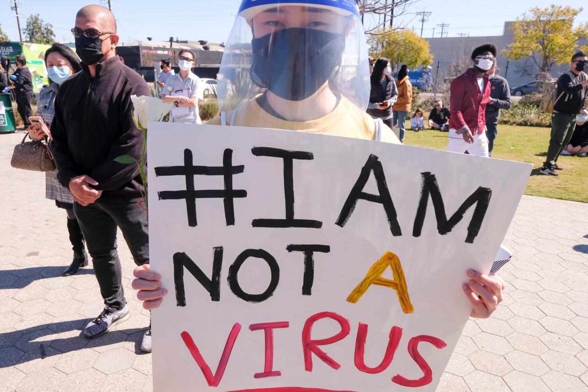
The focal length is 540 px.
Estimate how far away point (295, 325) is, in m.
1.678
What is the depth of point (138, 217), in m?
2.718
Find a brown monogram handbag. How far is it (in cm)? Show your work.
Position in the image: (33, 155)
Opposite edges: (12, 152), (55, 162)
Size in pixels = √((55 - 12)² + (162 - 152)²) = 44 px
Real size ≈ 25.3 cm
Distance = focal length × real size / size in pixels = 540 × 25.3 / 44 = 310.5 cm
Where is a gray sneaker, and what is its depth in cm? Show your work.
Position in the image: (106, 321)
Opposite edges: (83, 334), (128, 308)
Size in pixels = √((128 - 83)² + (334 - 308)²) = 52 px
Real size ≈ 28.8 cm
Distance = focal length × real size / size in pixels = 540 × 28.8 / 52 = 299.1 cm
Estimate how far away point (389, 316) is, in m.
1.667
